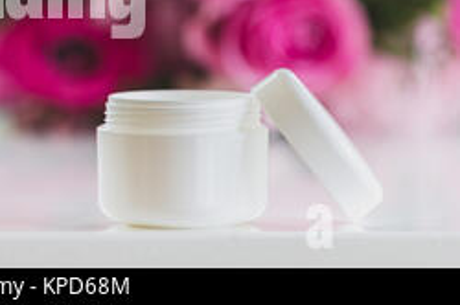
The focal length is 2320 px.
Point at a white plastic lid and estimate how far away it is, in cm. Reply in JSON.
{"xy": [319, 142], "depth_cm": 66.7}
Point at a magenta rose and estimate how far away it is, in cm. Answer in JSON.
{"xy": [54, 65], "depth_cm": 89.8}
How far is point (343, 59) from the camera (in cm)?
86.7
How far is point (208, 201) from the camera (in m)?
0.659
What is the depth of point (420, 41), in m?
0.909
